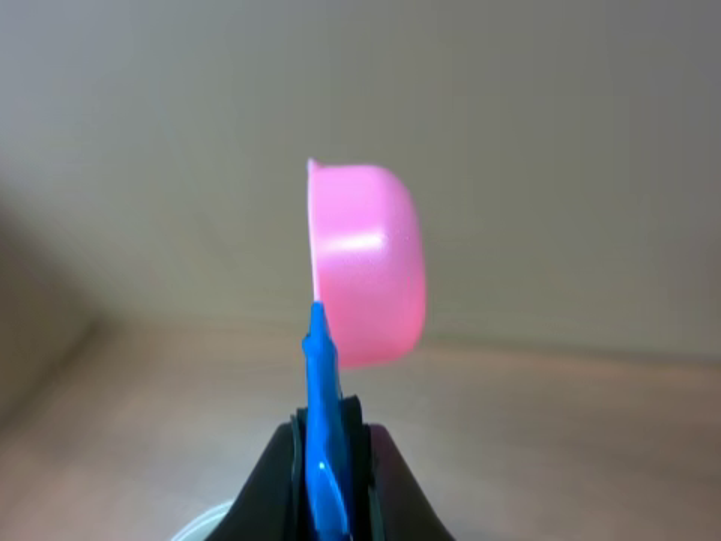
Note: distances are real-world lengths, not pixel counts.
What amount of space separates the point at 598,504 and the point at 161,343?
0.66 m

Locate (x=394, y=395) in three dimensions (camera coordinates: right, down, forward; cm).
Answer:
(3.5, 13.2, 51.6)

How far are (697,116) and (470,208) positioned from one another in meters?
0.16

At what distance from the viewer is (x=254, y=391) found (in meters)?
0.61

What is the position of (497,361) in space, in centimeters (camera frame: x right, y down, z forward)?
(13.7, 9.1, 49.7)

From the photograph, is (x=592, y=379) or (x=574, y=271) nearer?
(x=574, y=271)

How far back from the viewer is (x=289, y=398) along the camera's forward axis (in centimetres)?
57.3

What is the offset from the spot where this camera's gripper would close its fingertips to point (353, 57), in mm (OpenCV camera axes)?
(0, -192, 264)

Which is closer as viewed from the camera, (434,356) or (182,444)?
(434,356)

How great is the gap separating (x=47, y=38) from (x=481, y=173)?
45.7cm

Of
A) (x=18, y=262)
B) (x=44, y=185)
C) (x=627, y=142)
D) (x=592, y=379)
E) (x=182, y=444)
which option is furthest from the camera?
(x=18, y=262)

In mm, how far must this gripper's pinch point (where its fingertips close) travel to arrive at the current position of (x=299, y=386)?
503

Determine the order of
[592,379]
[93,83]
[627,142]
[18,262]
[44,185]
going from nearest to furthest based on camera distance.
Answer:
[627,142]
[592,379]
[93,83]
[44,185]
[18,262]

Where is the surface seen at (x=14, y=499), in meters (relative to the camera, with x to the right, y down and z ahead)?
(-0.474, 0.314, 0.638)

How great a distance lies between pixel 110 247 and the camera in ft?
2.48

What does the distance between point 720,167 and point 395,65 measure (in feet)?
0.71

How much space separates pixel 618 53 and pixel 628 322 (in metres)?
0.23

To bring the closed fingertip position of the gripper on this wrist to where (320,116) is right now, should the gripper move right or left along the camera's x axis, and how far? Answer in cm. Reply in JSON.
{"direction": "left", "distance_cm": 2.9}

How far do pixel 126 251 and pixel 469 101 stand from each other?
59.9 cm

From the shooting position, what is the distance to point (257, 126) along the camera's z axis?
1.471 feet

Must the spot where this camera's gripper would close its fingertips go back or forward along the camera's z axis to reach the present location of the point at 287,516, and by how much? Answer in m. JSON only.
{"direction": "back", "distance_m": 0.031}

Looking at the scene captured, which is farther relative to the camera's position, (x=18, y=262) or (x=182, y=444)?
(x=18, y=262)

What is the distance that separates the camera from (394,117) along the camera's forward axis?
15.04 inches

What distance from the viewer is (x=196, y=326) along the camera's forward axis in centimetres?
78.6

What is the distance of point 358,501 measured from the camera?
74 millimetres

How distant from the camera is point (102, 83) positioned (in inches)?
19.44

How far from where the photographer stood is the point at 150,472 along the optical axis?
572mm
